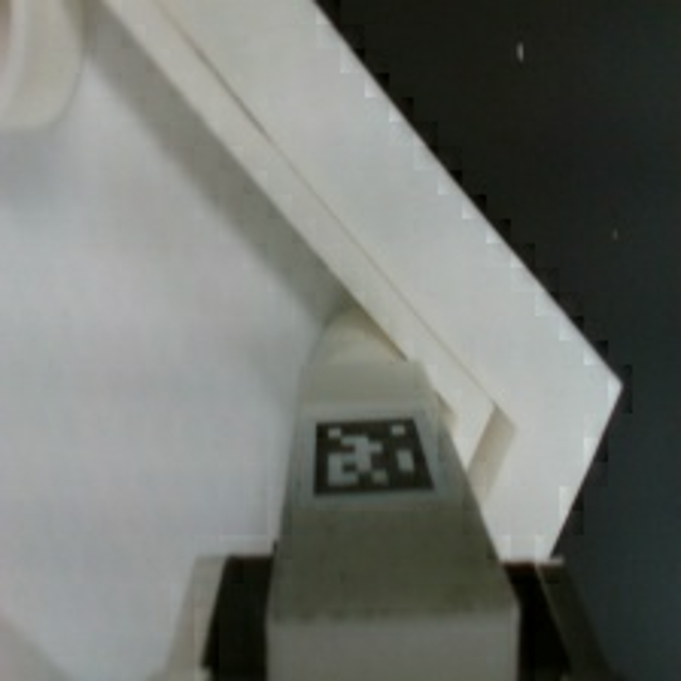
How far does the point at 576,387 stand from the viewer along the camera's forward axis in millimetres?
124

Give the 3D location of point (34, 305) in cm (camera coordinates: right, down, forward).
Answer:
(-9.5, -0.5, 14.8)

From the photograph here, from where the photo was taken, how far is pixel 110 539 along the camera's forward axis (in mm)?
158

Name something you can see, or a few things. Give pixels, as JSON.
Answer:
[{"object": "leg", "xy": [372, 457]}]

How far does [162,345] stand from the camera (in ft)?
0.490

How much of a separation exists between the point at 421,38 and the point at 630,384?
0.297ft

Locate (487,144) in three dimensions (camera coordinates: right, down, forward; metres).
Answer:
(0.042, -0.032, 0.143)

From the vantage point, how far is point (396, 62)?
0.139m

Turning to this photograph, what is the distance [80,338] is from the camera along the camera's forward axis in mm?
149

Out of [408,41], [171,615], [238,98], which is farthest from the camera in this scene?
[171,615]

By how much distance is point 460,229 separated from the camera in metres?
0.118

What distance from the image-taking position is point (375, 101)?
114mm

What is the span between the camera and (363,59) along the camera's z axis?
139 millimetres

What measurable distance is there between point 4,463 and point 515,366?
0.158 metres

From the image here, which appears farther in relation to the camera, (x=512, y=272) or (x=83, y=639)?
(x=83, y=639)

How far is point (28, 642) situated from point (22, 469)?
0.036 m

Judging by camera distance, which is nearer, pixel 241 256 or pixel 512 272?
pixel 512 272
